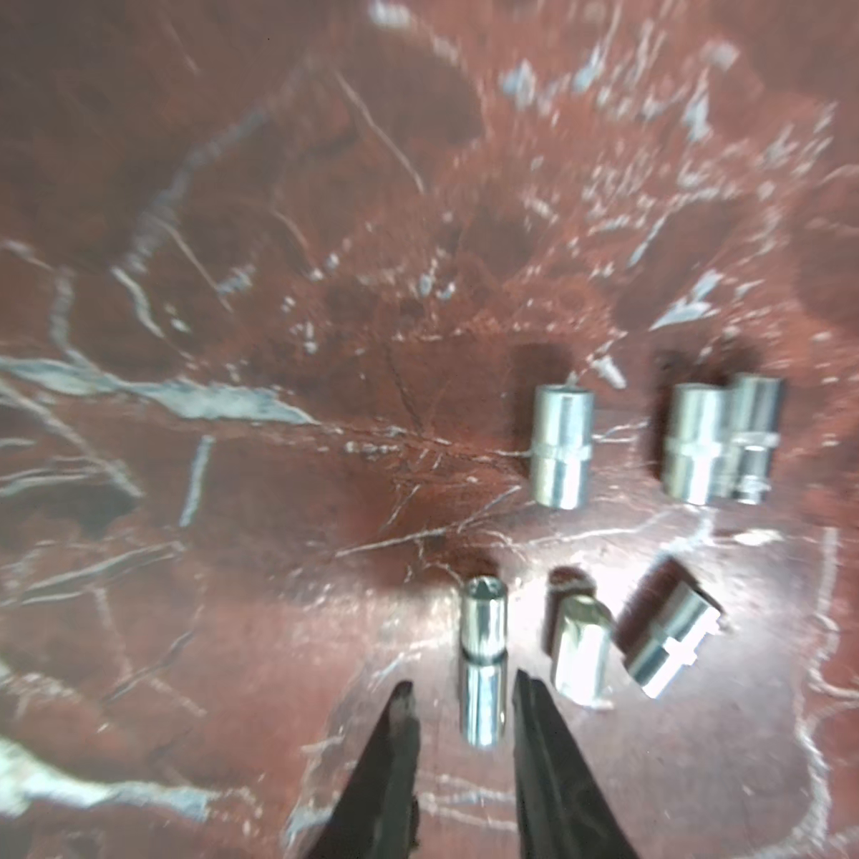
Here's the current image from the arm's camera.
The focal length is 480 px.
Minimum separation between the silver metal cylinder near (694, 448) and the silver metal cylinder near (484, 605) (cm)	4
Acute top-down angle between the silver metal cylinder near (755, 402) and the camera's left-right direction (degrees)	89
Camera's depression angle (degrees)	77
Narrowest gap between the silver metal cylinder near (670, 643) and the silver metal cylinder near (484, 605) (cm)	3
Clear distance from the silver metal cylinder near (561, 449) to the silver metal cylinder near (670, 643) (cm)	3
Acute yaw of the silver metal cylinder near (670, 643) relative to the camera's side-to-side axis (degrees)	58
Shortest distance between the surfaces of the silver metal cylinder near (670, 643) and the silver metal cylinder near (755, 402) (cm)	2
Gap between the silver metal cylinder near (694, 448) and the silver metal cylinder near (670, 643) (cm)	2
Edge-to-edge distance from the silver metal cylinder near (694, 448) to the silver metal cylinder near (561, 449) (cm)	2
